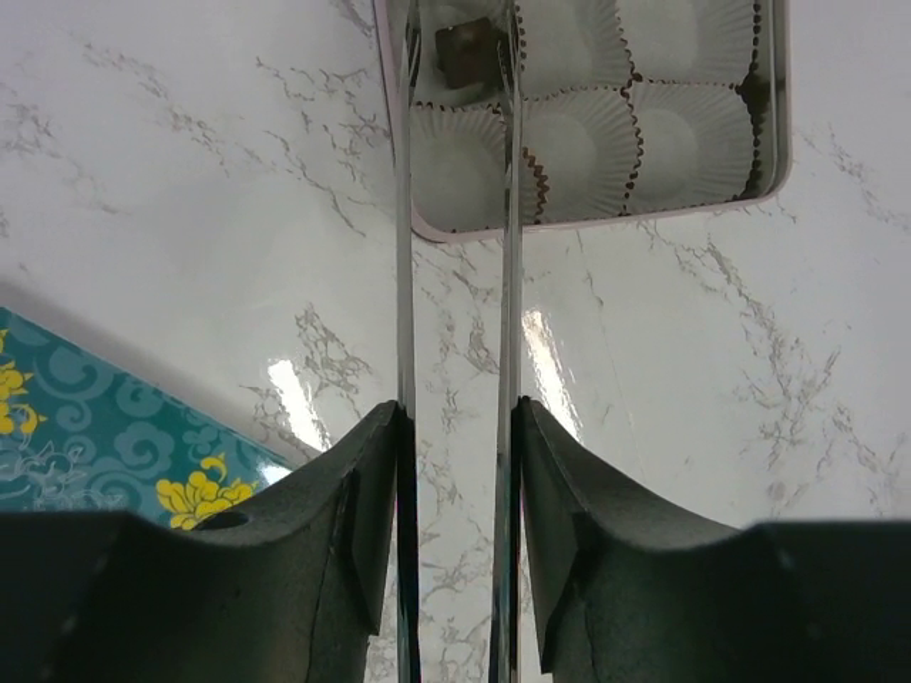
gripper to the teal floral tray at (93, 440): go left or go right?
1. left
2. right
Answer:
1. left
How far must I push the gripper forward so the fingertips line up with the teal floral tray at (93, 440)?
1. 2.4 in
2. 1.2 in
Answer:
1. 2.4 in
